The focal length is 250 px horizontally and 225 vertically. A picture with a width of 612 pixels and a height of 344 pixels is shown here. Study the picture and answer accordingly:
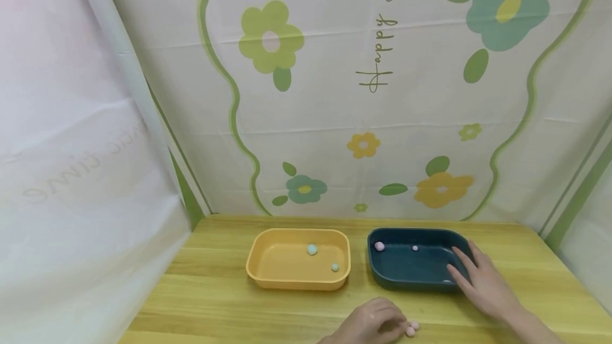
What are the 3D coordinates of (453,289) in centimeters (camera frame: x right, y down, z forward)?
(33.9, 30.1, 55.8)

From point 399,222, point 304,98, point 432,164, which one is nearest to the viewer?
point 304,98

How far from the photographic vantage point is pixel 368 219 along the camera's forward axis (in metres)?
0.774

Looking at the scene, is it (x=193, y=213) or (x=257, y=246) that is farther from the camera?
(x=193, y=213)

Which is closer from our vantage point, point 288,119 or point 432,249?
point 288,119

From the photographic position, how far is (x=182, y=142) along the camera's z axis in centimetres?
67.6

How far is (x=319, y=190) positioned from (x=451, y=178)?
0.359m

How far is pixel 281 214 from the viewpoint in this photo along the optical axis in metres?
0.807

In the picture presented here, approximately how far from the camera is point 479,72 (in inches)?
18.67

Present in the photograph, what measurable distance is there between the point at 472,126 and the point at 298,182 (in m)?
0.453

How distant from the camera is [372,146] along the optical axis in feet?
2.004

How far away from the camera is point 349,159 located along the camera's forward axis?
64.3 cm

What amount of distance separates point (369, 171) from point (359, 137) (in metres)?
0.121

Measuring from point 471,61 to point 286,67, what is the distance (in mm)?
357

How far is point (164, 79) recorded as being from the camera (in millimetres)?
566

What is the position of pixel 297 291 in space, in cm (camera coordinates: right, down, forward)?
(-1.9, 31.1, 58.2)

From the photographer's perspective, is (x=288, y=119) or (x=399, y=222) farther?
(x=399, y=222)

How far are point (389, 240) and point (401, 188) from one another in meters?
0.166

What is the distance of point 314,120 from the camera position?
57.7cm

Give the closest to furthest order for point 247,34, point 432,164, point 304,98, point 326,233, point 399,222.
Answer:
point 247,34 < point 304,98 < point 432,164 < point 326,233 < point 399,222

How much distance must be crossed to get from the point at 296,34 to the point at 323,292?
61.1cm

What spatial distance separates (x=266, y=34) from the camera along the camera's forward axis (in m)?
0.477

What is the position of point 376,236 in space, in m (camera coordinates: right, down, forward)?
(0.194, 0.196, 0.676)
